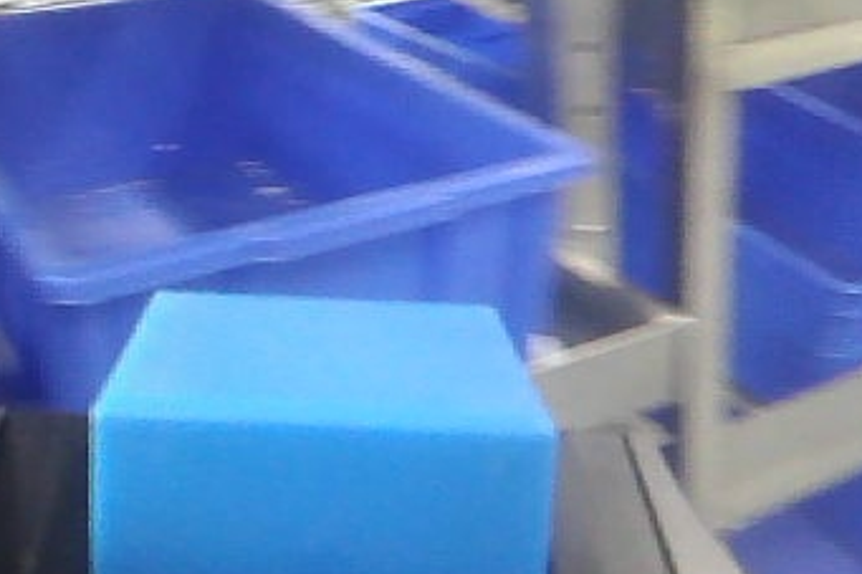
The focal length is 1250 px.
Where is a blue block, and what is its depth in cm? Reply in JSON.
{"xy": [327, 474], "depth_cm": 9.0}
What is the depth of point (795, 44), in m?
0.986
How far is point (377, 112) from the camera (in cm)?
91.5
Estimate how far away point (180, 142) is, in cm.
111.5
